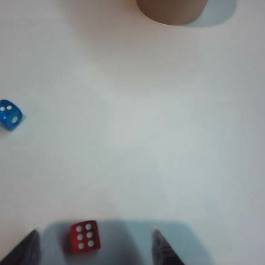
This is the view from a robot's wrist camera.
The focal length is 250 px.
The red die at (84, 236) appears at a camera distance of 4 inches.
